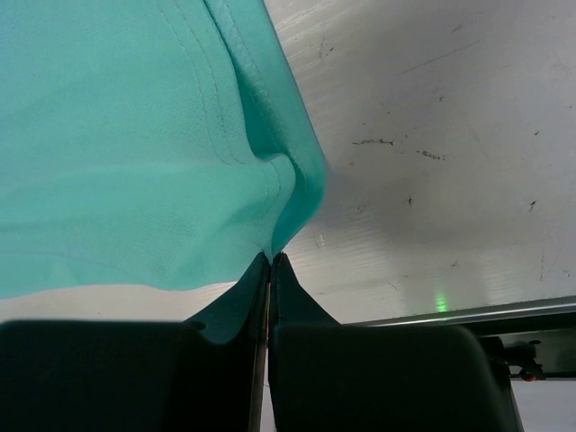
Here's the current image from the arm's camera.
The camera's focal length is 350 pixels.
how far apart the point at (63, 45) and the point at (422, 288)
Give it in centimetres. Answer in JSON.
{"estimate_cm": 20.6}
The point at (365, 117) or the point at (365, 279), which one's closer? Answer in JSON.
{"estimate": "point at (365, 117)"}
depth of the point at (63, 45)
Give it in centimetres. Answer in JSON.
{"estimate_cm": 12.1}
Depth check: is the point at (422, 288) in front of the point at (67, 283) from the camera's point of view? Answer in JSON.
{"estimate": true}
